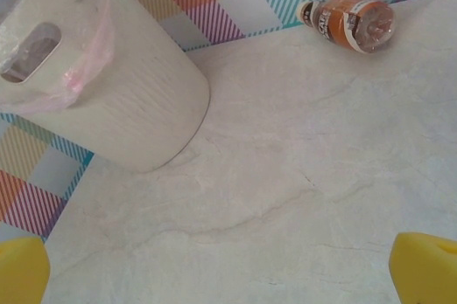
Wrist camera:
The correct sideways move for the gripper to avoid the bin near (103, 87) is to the right.
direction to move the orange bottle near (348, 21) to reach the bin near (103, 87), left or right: left
